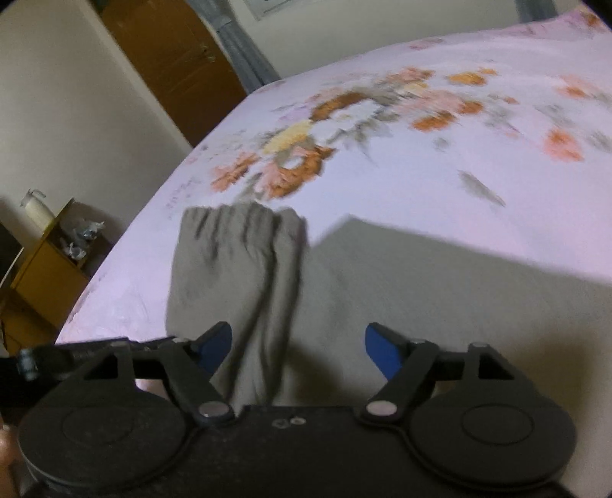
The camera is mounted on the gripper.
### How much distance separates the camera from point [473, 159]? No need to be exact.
235mm

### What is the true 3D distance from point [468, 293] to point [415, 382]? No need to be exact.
106mm

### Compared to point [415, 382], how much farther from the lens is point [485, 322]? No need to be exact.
65mm

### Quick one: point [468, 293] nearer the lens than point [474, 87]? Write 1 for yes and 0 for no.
1

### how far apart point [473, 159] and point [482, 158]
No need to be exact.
11mm

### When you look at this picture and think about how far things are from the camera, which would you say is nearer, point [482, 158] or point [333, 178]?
point [482, 158]

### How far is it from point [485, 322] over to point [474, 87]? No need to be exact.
406mm

